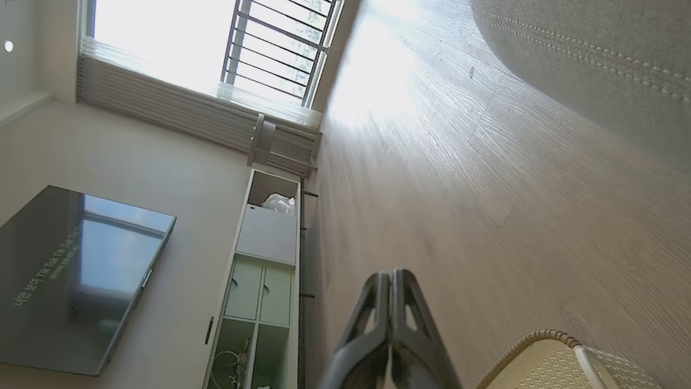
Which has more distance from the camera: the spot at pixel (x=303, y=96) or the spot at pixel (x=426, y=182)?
spot at pixel (x=303, y=96)
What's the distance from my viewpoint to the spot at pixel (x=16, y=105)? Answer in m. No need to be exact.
2.8
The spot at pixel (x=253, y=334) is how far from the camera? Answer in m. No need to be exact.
1.5
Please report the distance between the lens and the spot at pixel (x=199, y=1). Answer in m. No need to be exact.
3.1
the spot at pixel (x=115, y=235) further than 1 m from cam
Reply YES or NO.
YES.
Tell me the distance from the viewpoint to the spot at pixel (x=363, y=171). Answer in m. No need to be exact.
1.8
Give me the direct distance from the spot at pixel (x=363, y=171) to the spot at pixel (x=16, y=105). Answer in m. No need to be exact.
2.5
